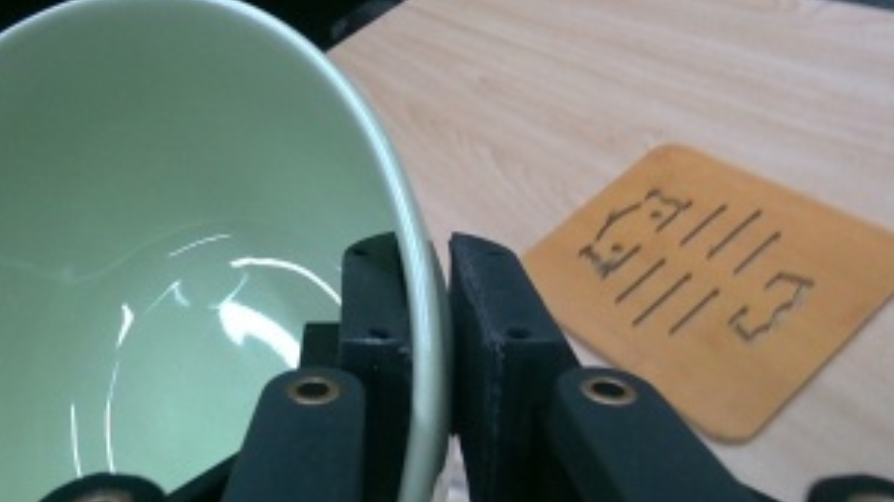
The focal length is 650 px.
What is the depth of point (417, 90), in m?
0.51
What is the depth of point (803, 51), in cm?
40.6
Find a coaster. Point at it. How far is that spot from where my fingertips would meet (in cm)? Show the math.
Where the fingertips would meet: pixel (420, 284), depth ≈ 11.2 cm
Coaster: pixel (714, 277), depth ≈ 31.5 cm
Forward = object depth - fingertip depth = 31.5 - 11.2 = 20.3 cm
Right of the fingertips ≈ 16.0 cm
Down from the fingertips ≈ 0.9 cm
Straight-line distance = √(forward² + right² + down²) = √(20.3² + 16.0² + 0.9²) = 25.9 cm
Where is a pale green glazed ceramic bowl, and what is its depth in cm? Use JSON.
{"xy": [66, 277], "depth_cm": 18.0}
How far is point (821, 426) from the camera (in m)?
0.26
